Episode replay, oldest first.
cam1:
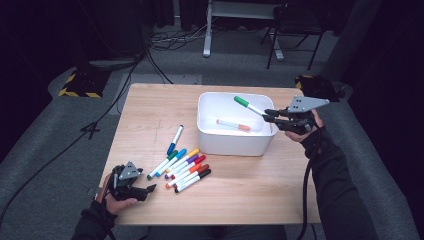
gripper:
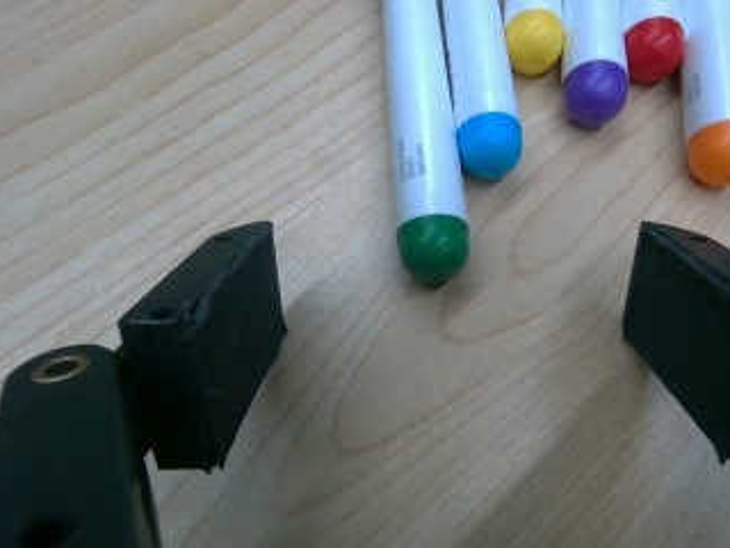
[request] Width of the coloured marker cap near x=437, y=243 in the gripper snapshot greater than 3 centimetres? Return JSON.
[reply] {"value": false}
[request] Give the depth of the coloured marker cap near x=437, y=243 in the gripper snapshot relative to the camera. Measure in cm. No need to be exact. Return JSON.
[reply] {"value_cm": 10}
